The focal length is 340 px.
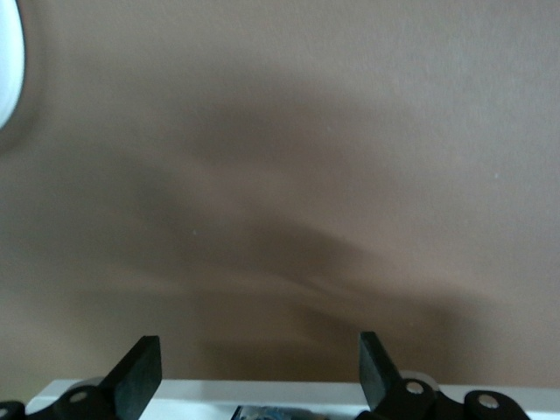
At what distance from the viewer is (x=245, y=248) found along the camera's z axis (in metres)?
0.21

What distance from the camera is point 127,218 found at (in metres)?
0.22

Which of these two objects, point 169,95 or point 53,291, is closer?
point 169,95

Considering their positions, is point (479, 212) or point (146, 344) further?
point (479, 212)

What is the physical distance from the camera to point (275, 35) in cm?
16.7

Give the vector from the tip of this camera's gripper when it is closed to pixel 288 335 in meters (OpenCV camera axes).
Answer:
(0.014, 0.019, 0.062)

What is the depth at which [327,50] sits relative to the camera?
0.541ft

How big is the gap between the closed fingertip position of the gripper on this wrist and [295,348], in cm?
7.3

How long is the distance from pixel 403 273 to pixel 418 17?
131 mm

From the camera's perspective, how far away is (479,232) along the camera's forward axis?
17.9cm

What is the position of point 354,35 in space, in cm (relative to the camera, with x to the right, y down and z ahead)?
(3.4, -8.5, 16.1)

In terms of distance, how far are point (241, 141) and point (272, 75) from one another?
39 mm

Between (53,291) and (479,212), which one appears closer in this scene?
(479,212)

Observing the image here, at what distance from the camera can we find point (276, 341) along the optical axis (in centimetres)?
23.0

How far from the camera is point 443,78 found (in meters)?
0.16

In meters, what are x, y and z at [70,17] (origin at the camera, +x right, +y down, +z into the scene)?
(-0.116, -0.108, 0.184)

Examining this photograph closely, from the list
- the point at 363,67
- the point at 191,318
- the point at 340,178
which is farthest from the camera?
the point at 191,318

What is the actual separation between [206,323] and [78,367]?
0.445 ft

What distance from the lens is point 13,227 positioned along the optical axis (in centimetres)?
24.4

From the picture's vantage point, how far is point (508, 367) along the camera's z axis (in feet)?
0.66

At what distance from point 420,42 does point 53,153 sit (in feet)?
0.73

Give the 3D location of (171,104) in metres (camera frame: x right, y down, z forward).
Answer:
(-0.063, -0.061, 0.190)

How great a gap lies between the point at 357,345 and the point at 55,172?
0.23 metres

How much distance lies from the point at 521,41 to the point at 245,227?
0.536 ft

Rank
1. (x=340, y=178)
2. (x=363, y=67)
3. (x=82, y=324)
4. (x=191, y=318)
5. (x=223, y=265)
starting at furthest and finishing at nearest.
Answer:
(x=82, y=324) → (x=191, y=318) → (x=223, y=265) → (x=340, y=178) → (x=363, y=67)

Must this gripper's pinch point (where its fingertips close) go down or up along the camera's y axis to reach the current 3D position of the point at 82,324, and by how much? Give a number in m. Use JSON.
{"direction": "down", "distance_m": 0.024}

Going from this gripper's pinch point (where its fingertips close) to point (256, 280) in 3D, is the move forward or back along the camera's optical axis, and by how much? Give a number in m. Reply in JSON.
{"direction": "forward", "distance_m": 0.053}
